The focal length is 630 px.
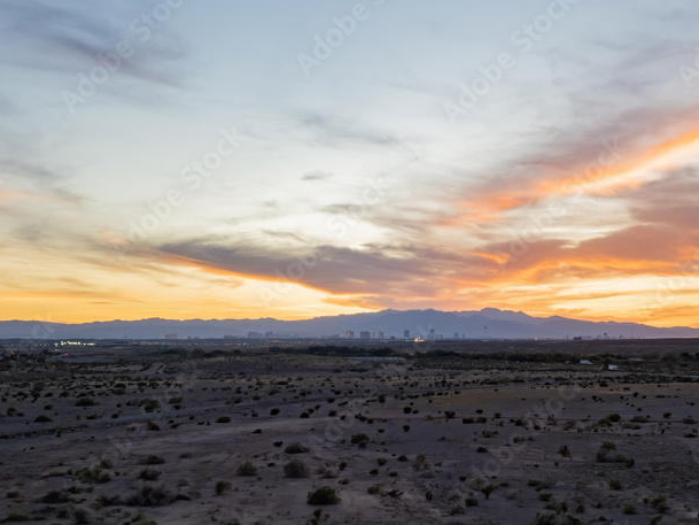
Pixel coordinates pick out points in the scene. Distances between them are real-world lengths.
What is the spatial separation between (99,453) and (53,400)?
83.4 ft

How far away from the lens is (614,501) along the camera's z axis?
20.3 m

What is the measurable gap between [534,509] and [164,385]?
55.1m

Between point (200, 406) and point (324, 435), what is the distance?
787 inches

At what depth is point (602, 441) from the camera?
3062 cm

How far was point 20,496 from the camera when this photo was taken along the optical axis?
22.8 m

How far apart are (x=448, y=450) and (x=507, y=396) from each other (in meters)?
22.9

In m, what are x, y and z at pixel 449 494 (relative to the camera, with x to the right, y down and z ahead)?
(3.65, 8.44, 22.19)

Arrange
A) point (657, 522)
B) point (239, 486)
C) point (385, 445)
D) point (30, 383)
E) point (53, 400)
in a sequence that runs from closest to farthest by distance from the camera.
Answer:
1. point (657, 522)
2. point (239, 486)
3. point (385, 445)
4. point (53, 400)
5. point (30, 383)

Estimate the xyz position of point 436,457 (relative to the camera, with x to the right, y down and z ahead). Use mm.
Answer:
(4108, 9140, 28642)

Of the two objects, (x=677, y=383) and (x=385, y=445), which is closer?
(x=385, y=445)

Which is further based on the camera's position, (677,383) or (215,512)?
(677,383)

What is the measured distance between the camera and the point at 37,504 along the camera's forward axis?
71.9 ft

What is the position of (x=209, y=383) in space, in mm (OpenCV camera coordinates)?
(-15648, 14017, 74183)

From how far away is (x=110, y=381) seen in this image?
7422 cm

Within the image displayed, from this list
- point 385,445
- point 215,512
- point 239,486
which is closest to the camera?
point 215,512

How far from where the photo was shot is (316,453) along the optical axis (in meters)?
30.2

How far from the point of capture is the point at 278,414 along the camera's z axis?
1775 inches

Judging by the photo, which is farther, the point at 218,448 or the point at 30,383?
the point at 30,383

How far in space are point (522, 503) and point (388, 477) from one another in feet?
20.7

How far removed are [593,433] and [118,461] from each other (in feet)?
78.8

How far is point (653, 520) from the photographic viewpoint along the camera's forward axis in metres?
17.5

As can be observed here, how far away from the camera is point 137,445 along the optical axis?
110ft
